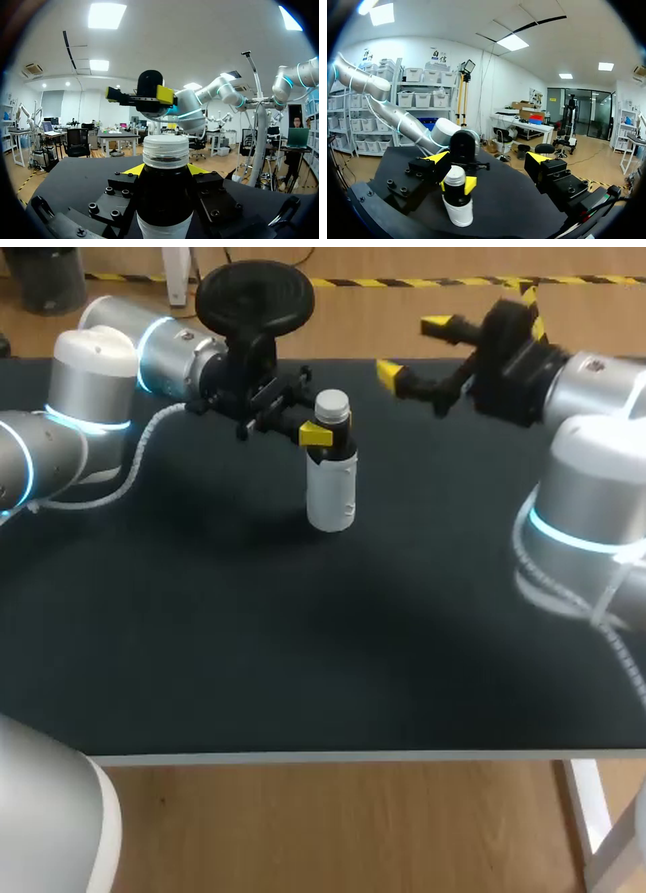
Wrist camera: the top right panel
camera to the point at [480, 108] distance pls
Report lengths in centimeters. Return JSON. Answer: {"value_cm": 254.2}
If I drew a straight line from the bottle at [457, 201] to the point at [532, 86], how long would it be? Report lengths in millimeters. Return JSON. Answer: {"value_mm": 4154}
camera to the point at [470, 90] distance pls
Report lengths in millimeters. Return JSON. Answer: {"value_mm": 2335}
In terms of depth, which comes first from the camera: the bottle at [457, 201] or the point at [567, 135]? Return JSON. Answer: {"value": "bottle at [457, 201]"}
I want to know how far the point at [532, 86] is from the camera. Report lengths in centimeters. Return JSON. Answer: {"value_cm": 366.3}
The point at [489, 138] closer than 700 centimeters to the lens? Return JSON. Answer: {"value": true}
